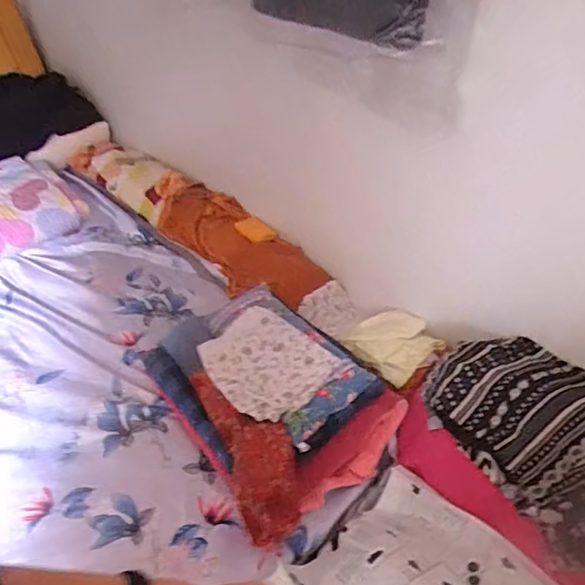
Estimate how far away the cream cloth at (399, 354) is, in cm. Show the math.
Opposite edges: (355, 324), (409, 380)
Actual size: about 17.8 cm
Size in the image = sqrt((409 - 355)^2 + (380 - 324)^2) = 78 px
Focal length: about 520 px
Depth = focal length * actual size / size in the image = 520 * 17.8 / 78 = 118.7 cm
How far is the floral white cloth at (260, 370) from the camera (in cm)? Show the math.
Opposite edges: (231, 322), (307, 403)
Actual size: about 23.0 cm
Size in the image = sqrt((307 - 231)^2 + (403 - 322)^2) = 111 px
Depth = focal length * actual size / size in the image = 520 * 23.0 / 111 = 107.7 cm
